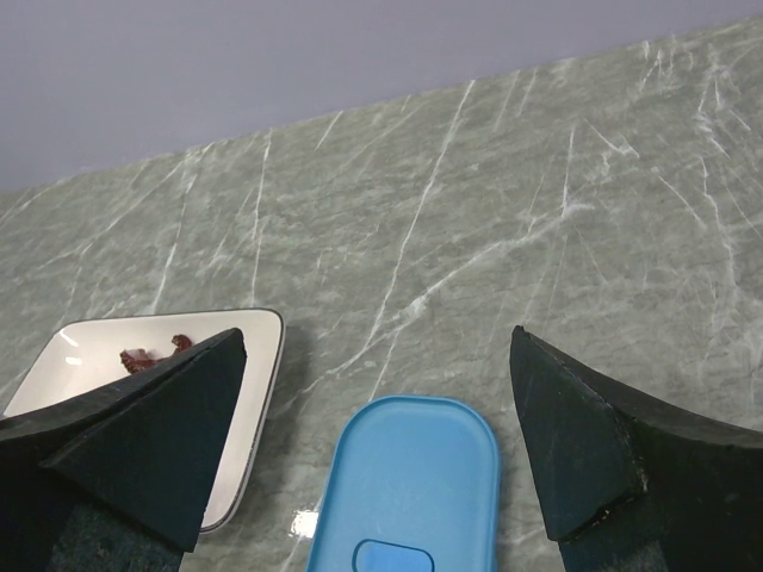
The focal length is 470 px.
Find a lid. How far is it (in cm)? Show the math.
Pixel: (411, 477)
Edges: (327, 483), (500, 483)
Size in the image = 500 - 327 = 173 px
Real size ≈ 10.5 cm
Depth = focal length * real size / size in the image = 470 * 10.5 / 173 = 28.5 cm
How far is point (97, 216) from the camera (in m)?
0.58
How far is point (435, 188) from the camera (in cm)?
41.2
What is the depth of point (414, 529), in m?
0.26
